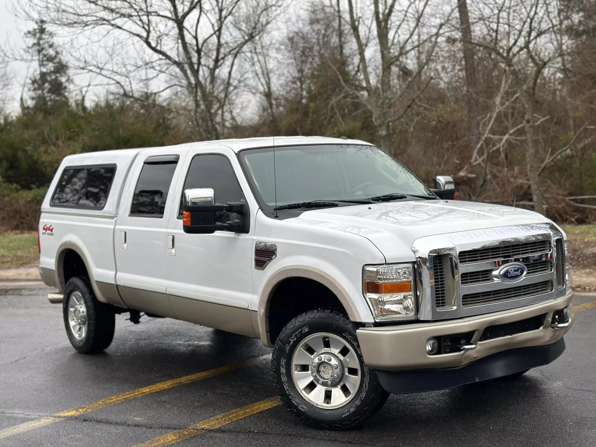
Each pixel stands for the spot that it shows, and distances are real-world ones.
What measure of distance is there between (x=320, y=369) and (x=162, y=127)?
71.4 ft

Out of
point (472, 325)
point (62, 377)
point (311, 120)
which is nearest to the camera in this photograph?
point (472, 325)

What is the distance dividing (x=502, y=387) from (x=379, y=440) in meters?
1.46

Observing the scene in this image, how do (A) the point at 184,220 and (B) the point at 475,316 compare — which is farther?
(A) the point at 184,220

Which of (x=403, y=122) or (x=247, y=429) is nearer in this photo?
(x=247, y=429)

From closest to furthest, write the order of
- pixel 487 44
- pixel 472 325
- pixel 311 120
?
pixel 472 325 → pixel 487 44 → pixel 311 120

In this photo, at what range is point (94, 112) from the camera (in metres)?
25.5

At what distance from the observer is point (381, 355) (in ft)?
13.9

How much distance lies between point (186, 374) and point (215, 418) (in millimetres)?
1412

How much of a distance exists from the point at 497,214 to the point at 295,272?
4.76 ft

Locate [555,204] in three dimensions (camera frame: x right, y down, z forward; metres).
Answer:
(5.93, -0.43, 16.23)

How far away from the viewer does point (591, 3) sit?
1324 centimetres

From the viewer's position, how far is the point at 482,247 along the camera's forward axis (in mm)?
4388

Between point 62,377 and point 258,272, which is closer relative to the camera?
point 258,272

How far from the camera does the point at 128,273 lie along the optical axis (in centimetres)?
650

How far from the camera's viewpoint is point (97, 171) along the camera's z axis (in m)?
7.30

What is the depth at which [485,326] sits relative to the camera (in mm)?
4318

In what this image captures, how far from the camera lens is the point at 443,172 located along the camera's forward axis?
1940 centimetres

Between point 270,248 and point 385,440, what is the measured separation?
1.51 metres

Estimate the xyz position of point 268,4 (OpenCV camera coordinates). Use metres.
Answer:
(-0.70, -5.16, 16.64)

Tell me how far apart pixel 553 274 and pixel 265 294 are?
6.53ft

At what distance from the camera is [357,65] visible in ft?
64.2

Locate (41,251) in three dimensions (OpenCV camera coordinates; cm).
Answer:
(-290, 31, 799)
